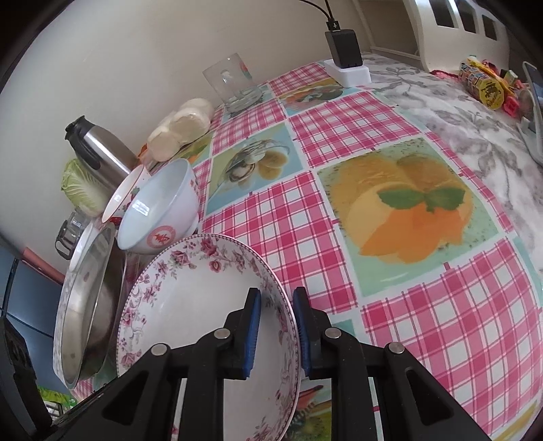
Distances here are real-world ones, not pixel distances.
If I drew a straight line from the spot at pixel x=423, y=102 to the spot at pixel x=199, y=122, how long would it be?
around 37 centimeters

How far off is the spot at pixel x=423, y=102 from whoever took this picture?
around 16 centimeters

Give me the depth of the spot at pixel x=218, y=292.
around 15 centimeters

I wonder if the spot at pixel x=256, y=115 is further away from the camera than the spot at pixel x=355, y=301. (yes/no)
yes

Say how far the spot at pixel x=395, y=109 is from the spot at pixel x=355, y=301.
around 22 centimeters

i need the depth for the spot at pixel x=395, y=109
around 18 centimeters

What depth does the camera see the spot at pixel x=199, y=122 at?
around 34 centimeters

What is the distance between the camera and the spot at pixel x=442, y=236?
around 10 centimeters

